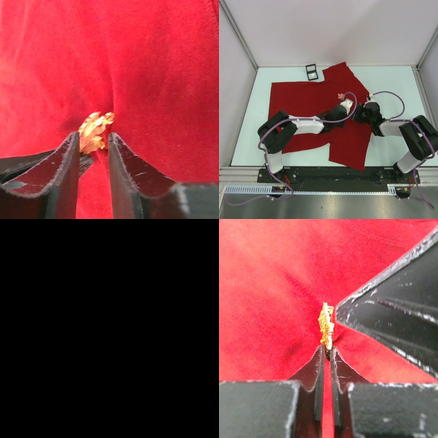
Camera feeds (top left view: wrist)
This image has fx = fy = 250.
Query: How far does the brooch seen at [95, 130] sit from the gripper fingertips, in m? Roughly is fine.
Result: That's about 0.02m.
